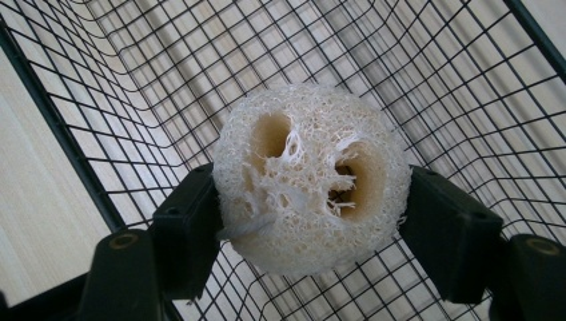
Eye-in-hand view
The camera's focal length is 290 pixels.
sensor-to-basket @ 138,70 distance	175 mm.
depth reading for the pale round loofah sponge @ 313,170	73 mm.
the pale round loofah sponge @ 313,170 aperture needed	53 mm.
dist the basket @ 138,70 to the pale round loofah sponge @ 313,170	151 mm.
